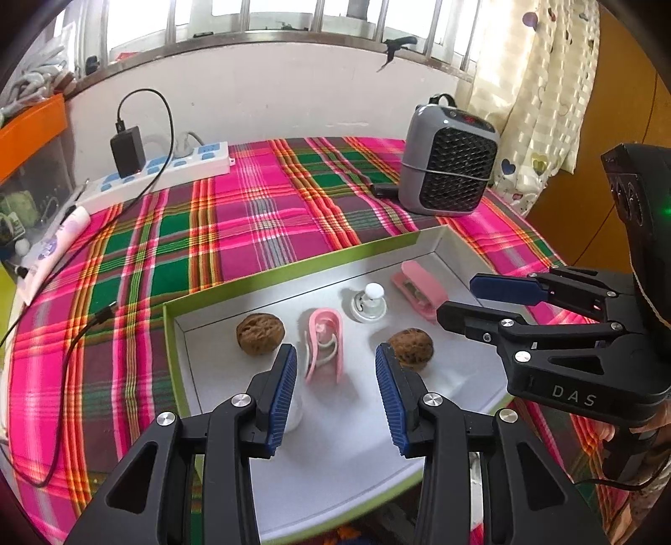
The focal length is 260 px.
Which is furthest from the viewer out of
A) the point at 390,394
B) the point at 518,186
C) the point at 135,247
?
the point at 518,186

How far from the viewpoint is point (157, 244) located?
0.693 feet

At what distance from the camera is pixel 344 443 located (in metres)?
0.130

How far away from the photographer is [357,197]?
0.959 feet

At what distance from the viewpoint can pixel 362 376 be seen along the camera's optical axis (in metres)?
0.158

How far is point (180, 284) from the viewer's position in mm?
185

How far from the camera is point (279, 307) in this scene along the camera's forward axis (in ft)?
0.601

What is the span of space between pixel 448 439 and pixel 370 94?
607 millimetres

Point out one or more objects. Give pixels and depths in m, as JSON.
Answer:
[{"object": "tray", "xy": [218, 323], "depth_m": 0.168}]

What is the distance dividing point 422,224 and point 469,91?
0.524m

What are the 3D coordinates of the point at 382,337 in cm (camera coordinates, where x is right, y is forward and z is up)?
(3.3, 17.9, -3.7)

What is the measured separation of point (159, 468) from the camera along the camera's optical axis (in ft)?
0.140

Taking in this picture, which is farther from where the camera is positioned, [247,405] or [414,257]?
[414,257]

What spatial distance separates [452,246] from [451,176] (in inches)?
3.40

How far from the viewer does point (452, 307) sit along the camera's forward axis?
138 millimetres

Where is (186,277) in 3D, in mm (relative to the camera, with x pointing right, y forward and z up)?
(-124, 191, 6)

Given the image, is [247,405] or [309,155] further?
[309,155]

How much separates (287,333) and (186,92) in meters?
0.474
